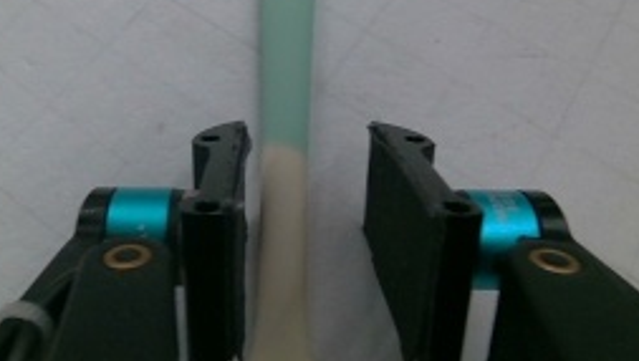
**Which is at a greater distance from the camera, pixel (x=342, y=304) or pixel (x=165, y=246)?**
Pixel (x=342, y=304).

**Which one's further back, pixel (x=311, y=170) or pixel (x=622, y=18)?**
Pixel (x=622, y=18).

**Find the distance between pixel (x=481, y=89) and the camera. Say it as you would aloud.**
One hundred twenty-nine millimetres.

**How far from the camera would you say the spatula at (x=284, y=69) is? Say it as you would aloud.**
One hundred twenty-four millimetres.

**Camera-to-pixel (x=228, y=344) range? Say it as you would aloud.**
Seventy-six millimetres.

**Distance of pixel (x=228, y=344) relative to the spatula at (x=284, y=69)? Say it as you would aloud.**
Sixty-eight millimetres.

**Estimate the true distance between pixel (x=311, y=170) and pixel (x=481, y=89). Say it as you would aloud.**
Forty-four millimetres.

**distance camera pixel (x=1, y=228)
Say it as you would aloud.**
One hundred six millimetres.

